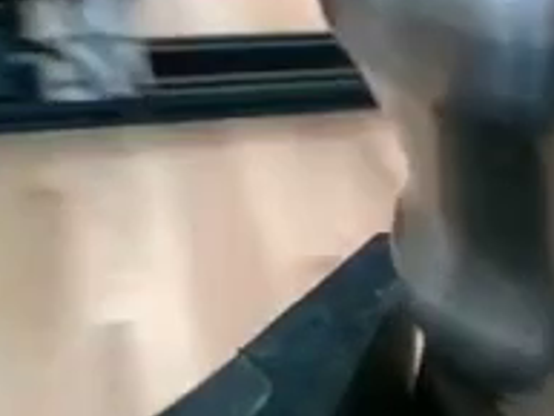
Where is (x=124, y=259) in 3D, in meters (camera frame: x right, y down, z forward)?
(-0.072, 0.024, 0.489)

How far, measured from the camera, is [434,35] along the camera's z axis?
0.063 meters

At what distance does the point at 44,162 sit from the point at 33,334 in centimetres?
13.1

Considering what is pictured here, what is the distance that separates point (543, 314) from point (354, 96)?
0.539 m

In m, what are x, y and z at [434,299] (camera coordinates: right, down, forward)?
(0.013, 0.008, 0.077)

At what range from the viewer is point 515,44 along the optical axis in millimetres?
59

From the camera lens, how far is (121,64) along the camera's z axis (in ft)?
1.911

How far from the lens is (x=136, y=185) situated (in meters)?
0.537

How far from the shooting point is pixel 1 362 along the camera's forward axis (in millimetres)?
436

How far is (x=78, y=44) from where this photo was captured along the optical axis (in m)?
0.576

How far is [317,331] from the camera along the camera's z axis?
79mm

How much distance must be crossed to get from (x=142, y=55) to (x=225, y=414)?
0.559 meters

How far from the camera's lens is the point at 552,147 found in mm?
61

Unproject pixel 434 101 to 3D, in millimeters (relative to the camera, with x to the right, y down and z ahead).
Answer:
(11, -8, 66)

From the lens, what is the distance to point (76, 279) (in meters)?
0.478
